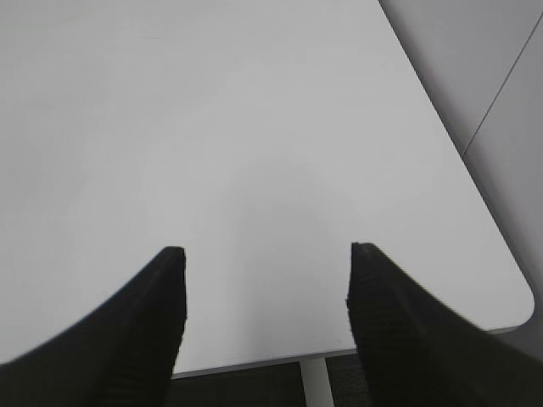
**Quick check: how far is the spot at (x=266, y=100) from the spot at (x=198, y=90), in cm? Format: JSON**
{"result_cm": 8.6}

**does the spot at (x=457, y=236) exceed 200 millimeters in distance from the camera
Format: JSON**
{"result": true}

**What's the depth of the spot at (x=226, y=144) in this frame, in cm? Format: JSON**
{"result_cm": 46.1}

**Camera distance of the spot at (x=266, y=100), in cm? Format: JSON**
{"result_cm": 50.5}

